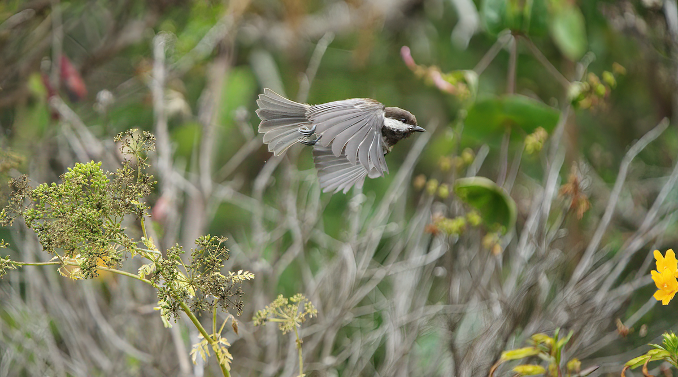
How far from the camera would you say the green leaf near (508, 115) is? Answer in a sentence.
The green leaf near (508, 115) lies at roughly 83.3 cm from the camera.
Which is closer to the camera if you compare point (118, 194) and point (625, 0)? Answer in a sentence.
Comparing point (118, 194) with point (625, 0), the nearer to the camera is point (118, 194).
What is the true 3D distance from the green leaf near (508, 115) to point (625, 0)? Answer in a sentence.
The actual distance between the green leaf near (508, 115) and point (625, 0) is close to 38.5 cm.
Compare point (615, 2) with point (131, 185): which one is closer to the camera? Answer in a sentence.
Comparing point (615, 2) and point (131, 185), the smaller distance from the camera belongs to point (131, 185).
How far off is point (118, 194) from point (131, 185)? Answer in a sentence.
Point (131, 185) and point (118, 194) are 1.1 cm apart.
